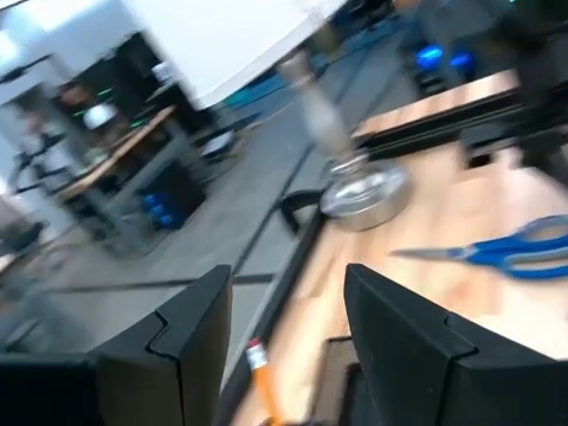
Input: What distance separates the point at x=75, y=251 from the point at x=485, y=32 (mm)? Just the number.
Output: 5479
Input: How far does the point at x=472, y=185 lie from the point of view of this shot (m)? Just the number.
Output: 0.503
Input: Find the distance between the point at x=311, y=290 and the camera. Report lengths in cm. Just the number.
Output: 51.0
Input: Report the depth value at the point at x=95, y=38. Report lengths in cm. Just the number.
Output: 435.4
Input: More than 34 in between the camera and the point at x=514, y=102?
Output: No.
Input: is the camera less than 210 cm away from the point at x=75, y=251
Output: No.
